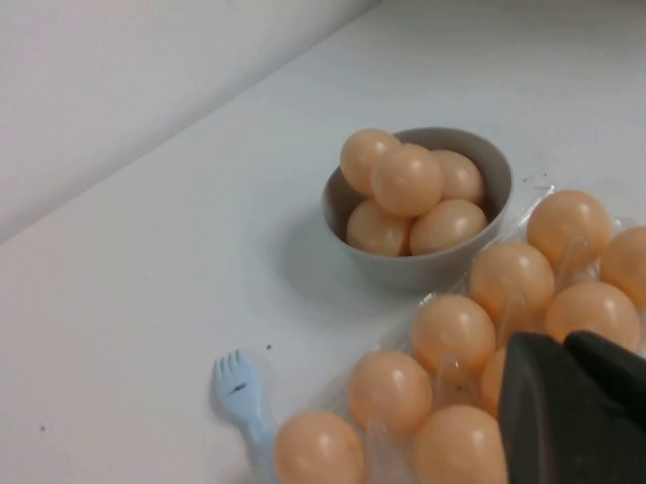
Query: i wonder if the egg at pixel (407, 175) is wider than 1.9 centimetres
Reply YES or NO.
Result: YES
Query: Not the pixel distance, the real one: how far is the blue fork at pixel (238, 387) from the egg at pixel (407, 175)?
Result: 17.1 centimetres
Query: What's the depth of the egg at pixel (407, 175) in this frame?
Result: 36.9 centimetres
